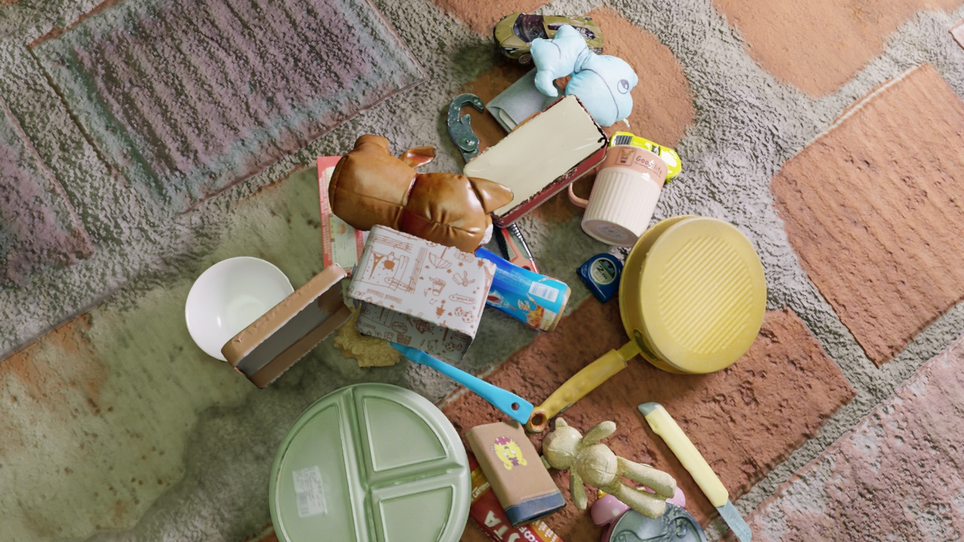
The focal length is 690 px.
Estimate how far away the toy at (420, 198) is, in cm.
78.1
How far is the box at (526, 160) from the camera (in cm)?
83.5
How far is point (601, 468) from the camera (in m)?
0.742
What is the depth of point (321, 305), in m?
0.639
